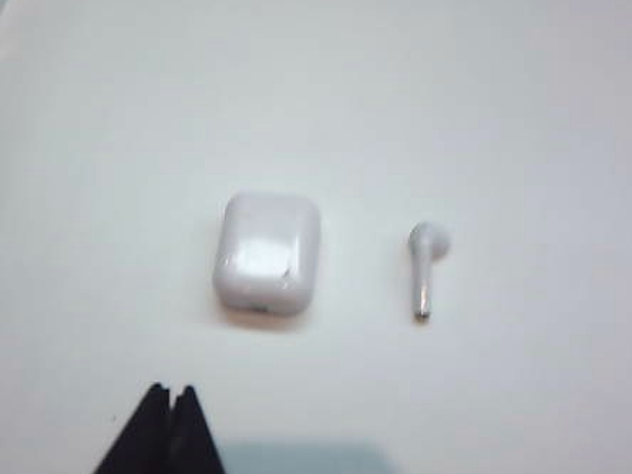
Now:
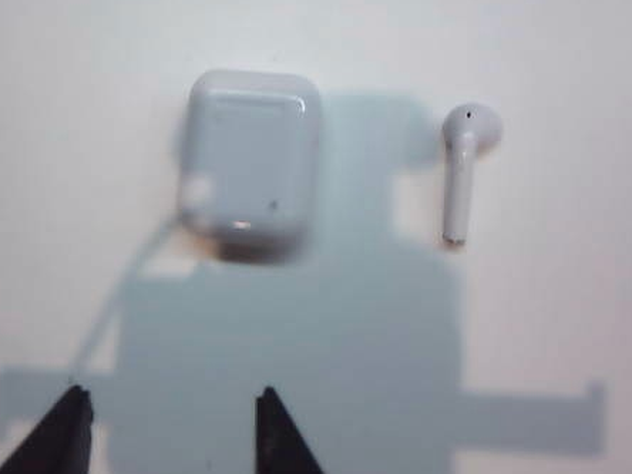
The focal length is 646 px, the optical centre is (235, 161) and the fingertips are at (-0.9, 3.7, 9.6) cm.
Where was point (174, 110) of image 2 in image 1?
[212, 224]
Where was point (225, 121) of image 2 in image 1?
[251, 217]
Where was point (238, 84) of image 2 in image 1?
[261, 194]
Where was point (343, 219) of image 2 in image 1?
[337, 303]
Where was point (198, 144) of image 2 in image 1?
[230, 234]
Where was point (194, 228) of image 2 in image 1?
[226, 295]
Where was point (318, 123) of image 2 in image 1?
[318, 228]
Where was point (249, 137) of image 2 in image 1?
[269, 228]
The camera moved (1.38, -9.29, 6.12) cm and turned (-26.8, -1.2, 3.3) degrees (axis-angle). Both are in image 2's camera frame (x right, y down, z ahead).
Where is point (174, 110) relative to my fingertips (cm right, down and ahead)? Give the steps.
Same point in image 1: (212, 224)
Lens distortion: small
With the camera's turn undone = (212, 224) rotated by (26.8, 1.2, -3.3) degrees = (219, -89)
Parallax in y = -89 − 110 = -199 px
Pixels from centre = -89 − 161 = -250 px
Depth = (focal length × move down − pixels from centre × move ahead) ÷ parallax = (646 × (-9.29) − (-250) × 6.12) ÷ (-199) = (-6001.34 − (-1530)) ÷ (-199) = -4471.34 ÷ (-199) = 22.5 cm
Right of the camera = (x − centre x) × depth ÷ focal length = (174 − 235) × 22.5 ÷ 646 = -2.1 cm
Down from the camera = (y − centre y) × depth ÷ focal length = (110 − 161) × 22.5 ÷ 646 = -1.8 cm
From the fingertips = (right, down, depth) − fingertips = (-2.1, -1.8, 22.5) − (-0.9, 3.7, 9.6) = (-1.2, -5.5, 12.9) cm
Between the fingers? no
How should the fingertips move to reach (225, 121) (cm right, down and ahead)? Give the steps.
Same point in image 1: (251, 217)
Lens distortion: small
With the camera's turn undone = (251, 217) rotated by (26.8, 1.2, -3.3) degrees = (261, -99)
Parallax in y = -99 − 121 = -220 px
Pixels from centre = -99 − 161 = -260 px
Depth = (focal length × move down − pixels from centre × move ahead) ÷ parallax = (646 × (-9.29) − (-260) × 6.12) ÷ (-220) = (-6001.34 − (-1591.2)) ÷ (-220) = -4410.14 ÷ (-220) = 20.0 cm
Right of the camera = (x − centre x) × depth ÷ focal length = (225 − 235) × 20.0 ÷ 646 = -0.3 cm
Down from the camera = (y − centre y) × depth ÷ focal length = (121 − 161) × 20.0 ÷ 646 = -1.2 cm
From the fingertips = (right, down, depth) − fingertips = (-0.3, -1.2, 20.0) − (-0.9, 3.7, 9.6) = (0.6, -4.9, 10.4) cm
Between the fingers? no
